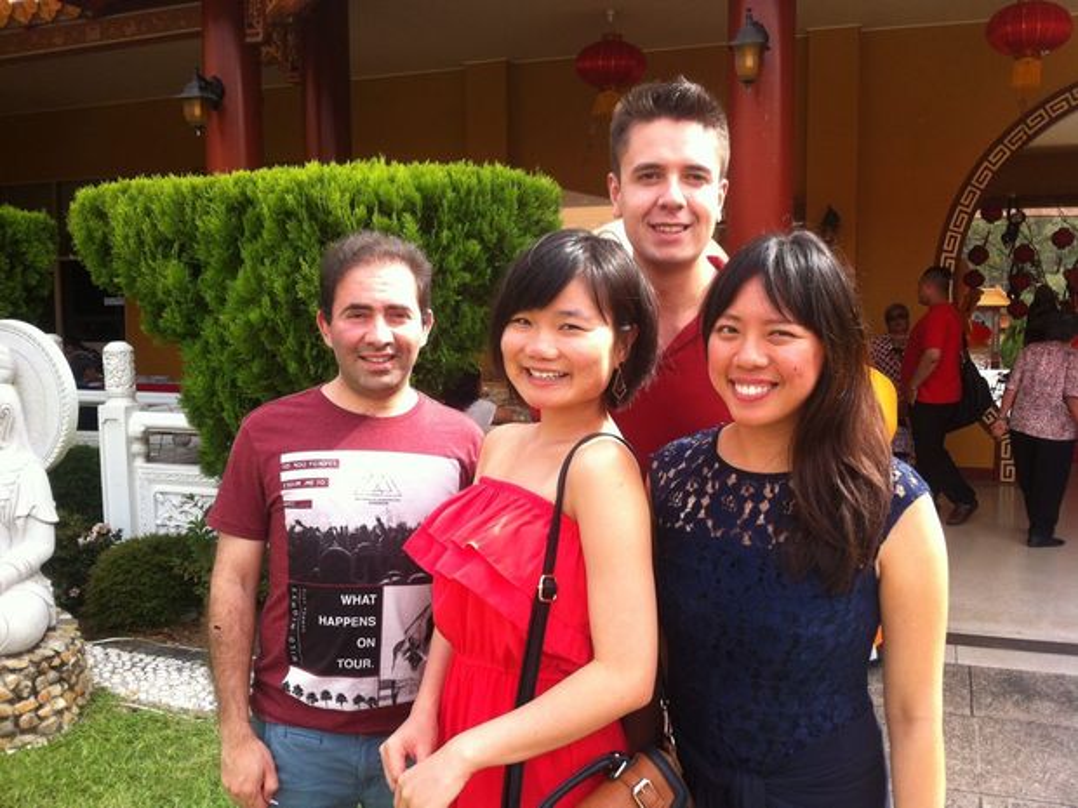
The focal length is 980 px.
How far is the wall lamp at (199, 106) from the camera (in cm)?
577.0
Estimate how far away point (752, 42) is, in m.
4.508
